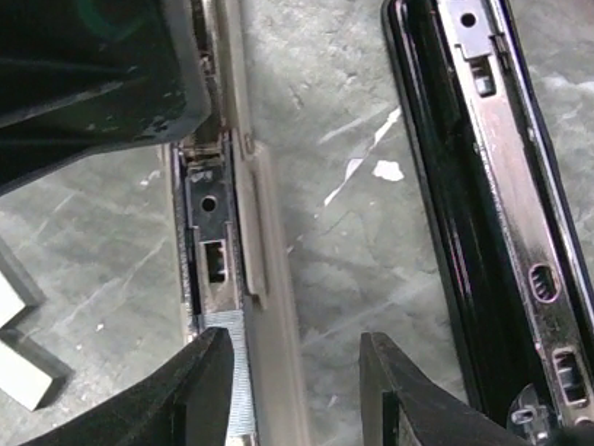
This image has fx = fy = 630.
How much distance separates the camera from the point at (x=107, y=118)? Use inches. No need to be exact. 5 inches
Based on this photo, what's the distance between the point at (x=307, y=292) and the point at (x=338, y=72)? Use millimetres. 69 millimetres
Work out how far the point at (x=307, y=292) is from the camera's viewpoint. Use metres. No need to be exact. 0.19 metres
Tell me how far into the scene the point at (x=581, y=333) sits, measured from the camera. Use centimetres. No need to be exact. 15 centimetres
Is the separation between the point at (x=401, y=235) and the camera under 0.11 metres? no
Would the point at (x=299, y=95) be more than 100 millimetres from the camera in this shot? yes
